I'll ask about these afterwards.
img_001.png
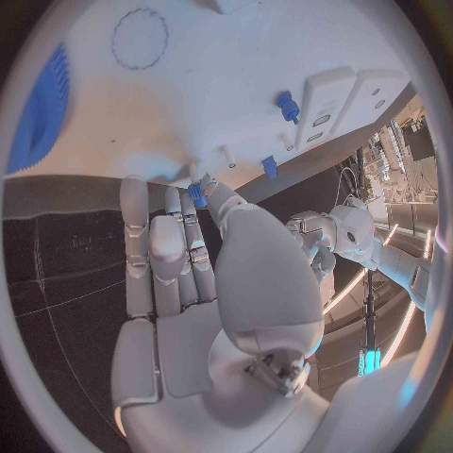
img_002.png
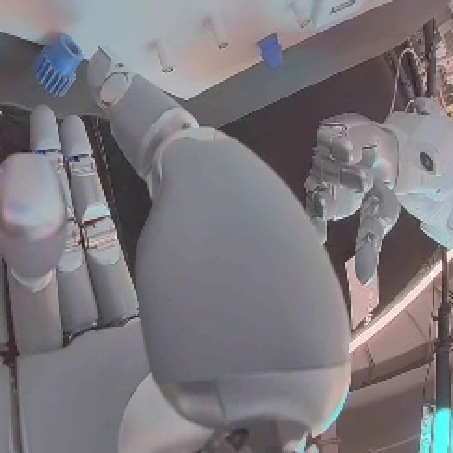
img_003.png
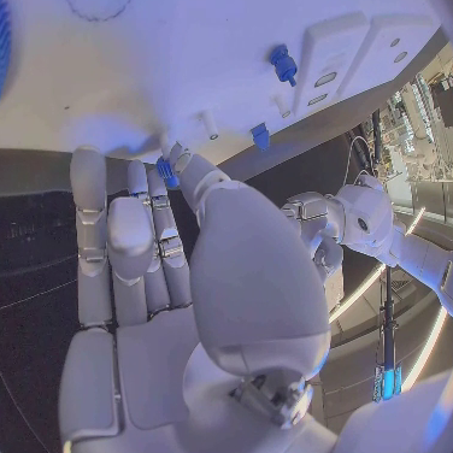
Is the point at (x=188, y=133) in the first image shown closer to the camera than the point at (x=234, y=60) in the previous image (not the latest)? yes
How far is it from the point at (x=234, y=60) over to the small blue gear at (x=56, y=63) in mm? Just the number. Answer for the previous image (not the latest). 202
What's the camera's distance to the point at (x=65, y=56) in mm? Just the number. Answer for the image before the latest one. 91
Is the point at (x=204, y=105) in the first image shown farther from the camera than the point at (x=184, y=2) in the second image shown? no
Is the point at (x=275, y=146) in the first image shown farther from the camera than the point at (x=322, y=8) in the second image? no
